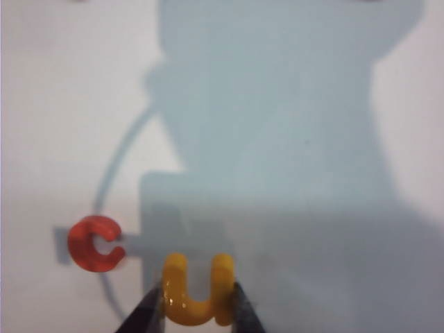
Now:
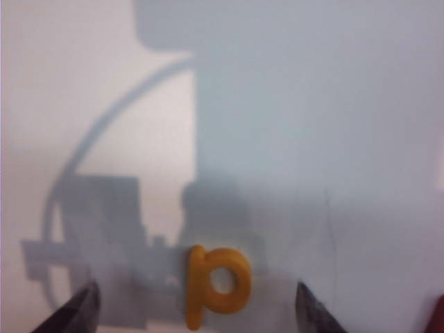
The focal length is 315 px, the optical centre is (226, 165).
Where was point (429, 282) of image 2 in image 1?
out of view
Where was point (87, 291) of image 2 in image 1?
on the gripper
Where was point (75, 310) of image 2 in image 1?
on the gripper
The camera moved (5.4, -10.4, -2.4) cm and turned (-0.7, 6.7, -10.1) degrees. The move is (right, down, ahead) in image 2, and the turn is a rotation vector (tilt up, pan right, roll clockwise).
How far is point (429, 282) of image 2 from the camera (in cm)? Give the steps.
In image 1: out of view, so can't triangulate
Depth ≈ 11.1 cm
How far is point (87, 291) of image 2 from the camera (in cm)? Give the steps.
In image 1: it moves with the camera, so can't triangulate
Depth ≈ 8.8 cm
